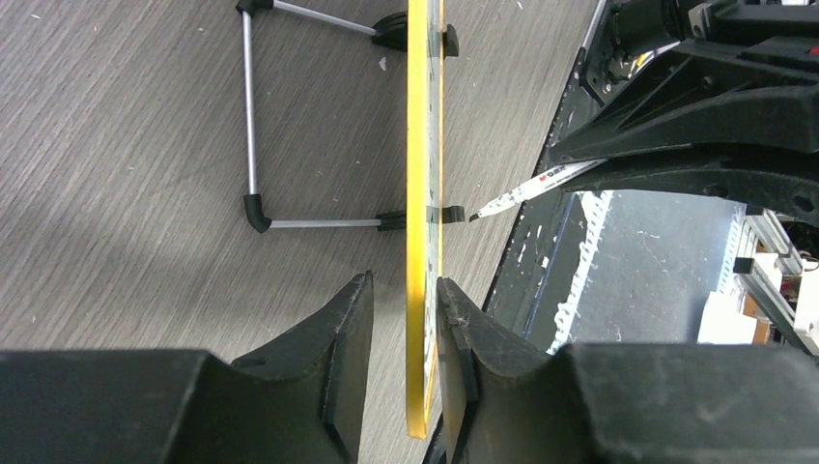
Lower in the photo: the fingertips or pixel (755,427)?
pixel (755,427)
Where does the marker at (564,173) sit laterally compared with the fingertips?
right by 3.5 inches
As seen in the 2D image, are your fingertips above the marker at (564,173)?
no
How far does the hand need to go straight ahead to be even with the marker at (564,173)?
3.6 inches
